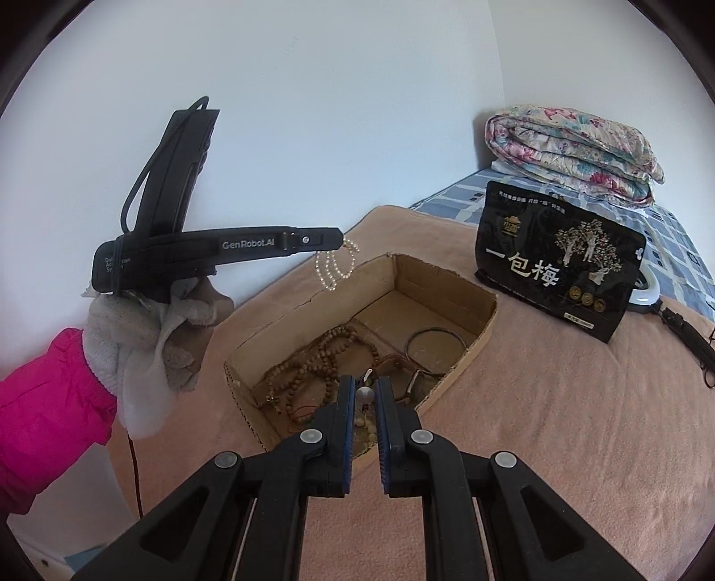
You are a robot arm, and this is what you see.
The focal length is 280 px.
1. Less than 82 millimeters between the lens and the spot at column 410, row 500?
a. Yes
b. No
b.
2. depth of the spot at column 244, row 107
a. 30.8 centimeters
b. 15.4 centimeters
a.
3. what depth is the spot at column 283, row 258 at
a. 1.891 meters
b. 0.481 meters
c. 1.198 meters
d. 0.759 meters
b.
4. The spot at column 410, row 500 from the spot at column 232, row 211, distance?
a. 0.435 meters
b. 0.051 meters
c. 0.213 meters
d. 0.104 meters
a.
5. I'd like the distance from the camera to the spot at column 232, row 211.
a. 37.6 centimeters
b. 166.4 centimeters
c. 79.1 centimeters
a.
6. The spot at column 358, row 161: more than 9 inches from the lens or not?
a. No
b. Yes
b.
